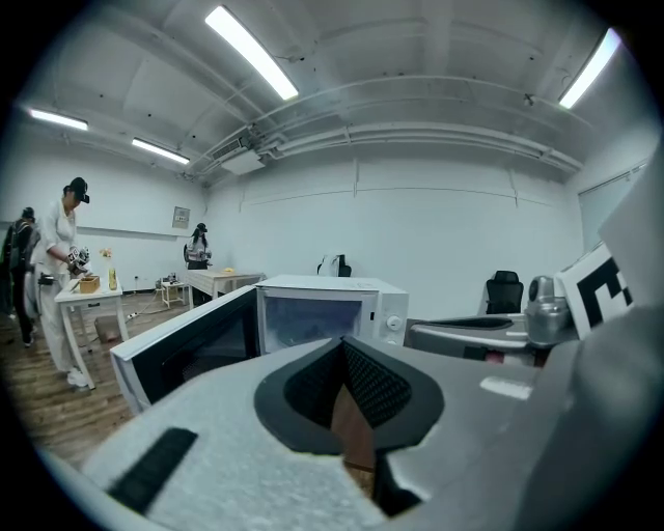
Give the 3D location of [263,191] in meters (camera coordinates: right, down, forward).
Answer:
(-1.497, -1.447, 2.883)

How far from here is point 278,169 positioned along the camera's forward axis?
2.773m

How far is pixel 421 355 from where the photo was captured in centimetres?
7.5

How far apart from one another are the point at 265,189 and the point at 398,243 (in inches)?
107.52

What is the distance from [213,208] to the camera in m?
3.514

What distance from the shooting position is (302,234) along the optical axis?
8.292 feet

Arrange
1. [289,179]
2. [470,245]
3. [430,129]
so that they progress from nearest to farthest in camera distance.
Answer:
[430,129] < [470,245] < [289,179]

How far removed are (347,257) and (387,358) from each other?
7.223 feet

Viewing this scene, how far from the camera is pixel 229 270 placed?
2.640m

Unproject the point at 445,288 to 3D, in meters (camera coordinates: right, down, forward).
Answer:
(1.453, 0.360, 1.826)

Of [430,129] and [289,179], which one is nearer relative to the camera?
[430,129]

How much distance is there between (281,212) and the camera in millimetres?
2693

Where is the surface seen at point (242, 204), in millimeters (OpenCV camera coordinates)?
(-2092, -1274, 3079)

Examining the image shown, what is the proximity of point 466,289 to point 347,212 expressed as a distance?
2.018 m

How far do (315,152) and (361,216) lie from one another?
60.70 inches

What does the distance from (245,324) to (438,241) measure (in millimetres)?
2247

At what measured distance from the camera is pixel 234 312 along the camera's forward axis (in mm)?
281

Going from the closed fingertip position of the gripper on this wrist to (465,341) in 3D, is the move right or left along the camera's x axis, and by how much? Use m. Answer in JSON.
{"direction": "right", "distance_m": 0.079}

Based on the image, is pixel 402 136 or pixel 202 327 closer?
pixel 202 327

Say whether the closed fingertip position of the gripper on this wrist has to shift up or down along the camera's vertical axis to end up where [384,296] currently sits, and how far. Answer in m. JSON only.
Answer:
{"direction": "down", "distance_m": 0.038}

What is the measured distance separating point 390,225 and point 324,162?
1603 millimetres

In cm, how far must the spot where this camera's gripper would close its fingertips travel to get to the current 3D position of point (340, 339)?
0.8

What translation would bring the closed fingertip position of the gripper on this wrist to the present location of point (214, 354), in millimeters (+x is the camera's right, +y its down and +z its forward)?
(-213, 102, 91)

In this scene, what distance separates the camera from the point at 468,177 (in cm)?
170.4

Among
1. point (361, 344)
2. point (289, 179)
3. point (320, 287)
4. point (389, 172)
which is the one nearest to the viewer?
point (361, 344)

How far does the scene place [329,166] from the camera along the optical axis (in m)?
2.422

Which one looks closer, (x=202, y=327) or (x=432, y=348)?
(x=432, y=348)
